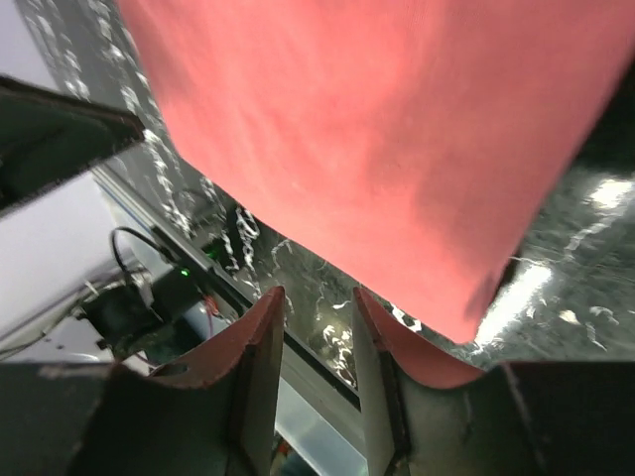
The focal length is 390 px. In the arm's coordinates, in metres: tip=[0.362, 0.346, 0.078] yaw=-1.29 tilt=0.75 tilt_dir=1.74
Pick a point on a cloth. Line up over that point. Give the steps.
Cloth: at (400, 134)
Going straight down, the gripper lands at: (393, 225)
Offset right in the image: about -0.007 m
Offset up in the image: about 0.041 m
Image right, in the arm's axes = (cos(yaw), sin(yaw)) = (cos(-1.29), sin(-1.29)) = (0.277, -0.961)
Image up, in the arm's axes = (-sin(yaw), cos(yaw)) = (0.961, 0.277)
Move = offset right * image right + offset up * image up = -0.007 * (0.277, -0.961) + 0.041 * (0.961, 0.277) = (0.037, 0.018) m
New position = tip + move = (0.362, 0.346) + (0.037, 0.018) = (0.399, 0.364) m
Length of the move = sqrt(0.037^2 + 0.018^2) = 0.041 m
Lined up before moving (within 0.02 m)? 0.041 >= 0.02, so no
